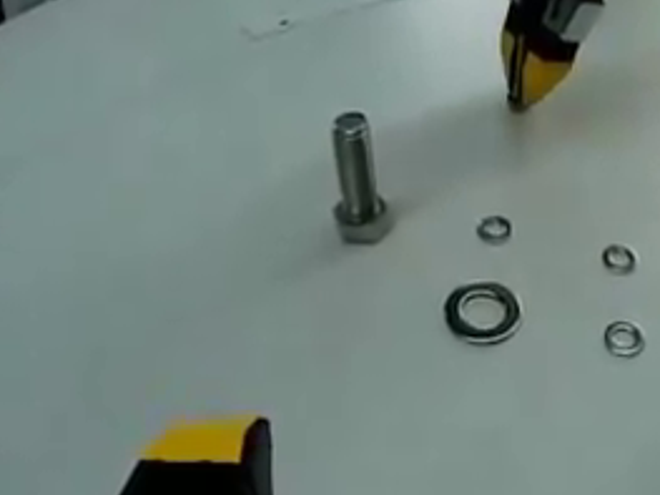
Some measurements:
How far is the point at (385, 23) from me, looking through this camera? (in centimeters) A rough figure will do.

about 52 centimeters

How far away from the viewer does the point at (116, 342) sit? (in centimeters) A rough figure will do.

about 26 centimeters

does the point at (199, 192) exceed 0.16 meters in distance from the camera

yes

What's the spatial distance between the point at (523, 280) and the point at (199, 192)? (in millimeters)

about 207 millimeters

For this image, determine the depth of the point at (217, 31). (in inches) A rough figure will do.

about 22 inches

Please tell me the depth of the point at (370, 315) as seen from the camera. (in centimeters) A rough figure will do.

about 25 centimeters

